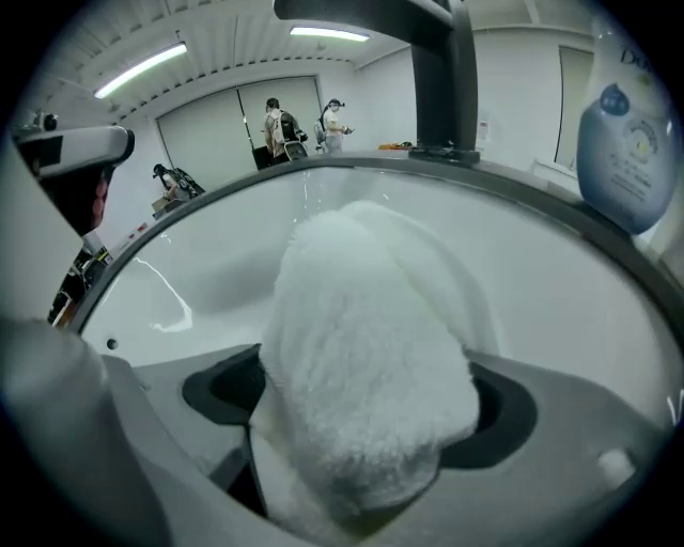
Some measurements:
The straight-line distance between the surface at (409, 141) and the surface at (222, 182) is 4.01 m.
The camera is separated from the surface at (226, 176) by 2.72 m.
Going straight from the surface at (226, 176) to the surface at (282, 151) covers 2.03 m.
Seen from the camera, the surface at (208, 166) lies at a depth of 2.40 m.
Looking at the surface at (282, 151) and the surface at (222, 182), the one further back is the surface at (222, 182).
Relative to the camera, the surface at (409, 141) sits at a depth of 2.68 m.
